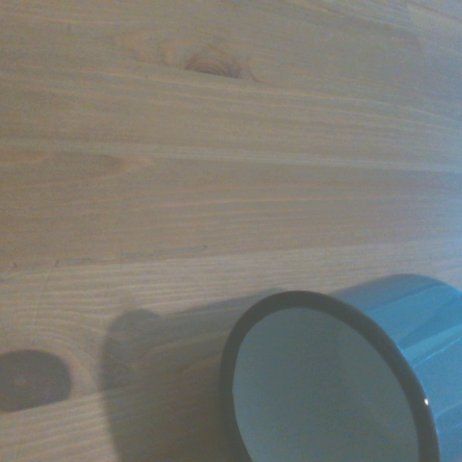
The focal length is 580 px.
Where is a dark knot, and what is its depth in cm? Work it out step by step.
Location: (20, 379)
Opposite edges: (16, 350), (28, 407)
Size in the image = sqrt((28 - 16)**2 + (407 - 350)**2) = 58 px
Physical size ~ 1.9 cm
Depth = focal length * physical size / size in the image = 580 * 1.9 / 58 = 19.0 cm
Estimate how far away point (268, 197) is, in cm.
29.4
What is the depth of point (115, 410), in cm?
21.3
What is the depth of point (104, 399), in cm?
21.1
